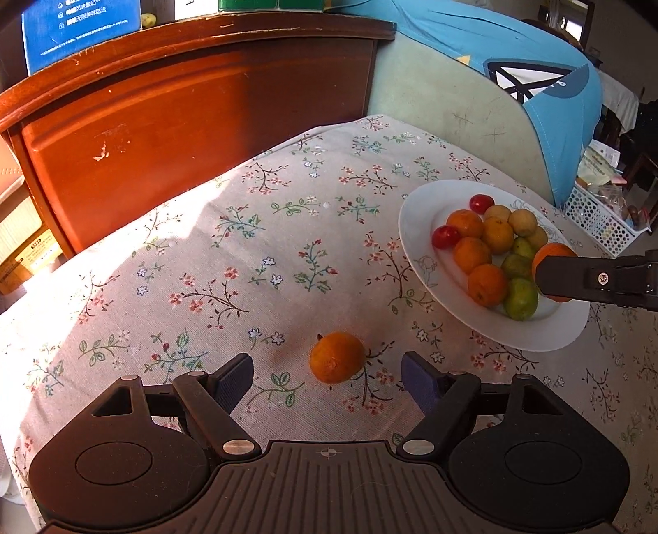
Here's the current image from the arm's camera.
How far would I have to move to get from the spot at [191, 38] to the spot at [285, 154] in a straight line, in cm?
Estimated: 17.4 cm.
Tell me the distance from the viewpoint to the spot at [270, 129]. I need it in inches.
12.7 in, roughly.
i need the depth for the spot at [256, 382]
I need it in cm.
Depth: 17.0 cm.
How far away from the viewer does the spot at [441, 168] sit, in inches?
Close to 13.4 in.
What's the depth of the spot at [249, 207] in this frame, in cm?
I'd say 26.8 cm.
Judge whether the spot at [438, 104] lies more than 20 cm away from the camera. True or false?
True.
